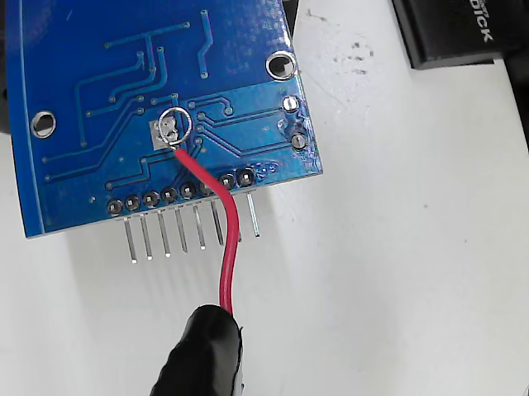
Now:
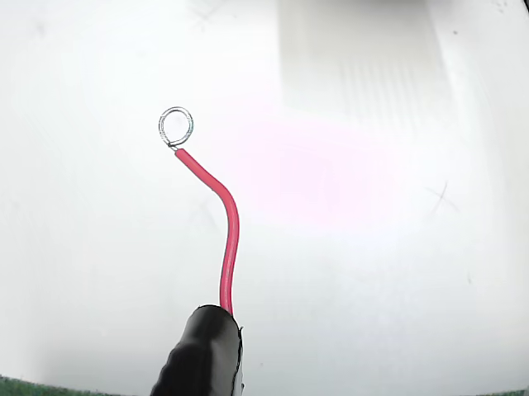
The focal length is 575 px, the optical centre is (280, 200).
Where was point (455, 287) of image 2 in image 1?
out of view
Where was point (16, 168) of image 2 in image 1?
out of view
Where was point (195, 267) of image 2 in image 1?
out of view
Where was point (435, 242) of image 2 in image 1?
out of view
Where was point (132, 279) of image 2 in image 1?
out of view
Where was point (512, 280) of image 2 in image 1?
out of view
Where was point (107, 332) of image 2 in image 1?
out of view
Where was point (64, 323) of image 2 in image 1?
out of view
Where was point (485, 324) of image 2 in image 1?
out of view
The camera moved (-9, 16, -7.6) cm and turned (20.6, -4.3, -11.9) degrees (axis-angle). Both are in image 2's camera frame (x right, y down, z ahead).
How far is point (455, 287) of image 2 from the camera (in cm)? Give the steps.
In image 1: out of view, so can't triangulate
Depth by eye ≈ 24.0 cm
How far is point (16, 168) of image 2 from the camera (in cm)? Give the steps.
In image 1: out of view, so can't triangulate
Depth by eye ≈ 26.6 cm
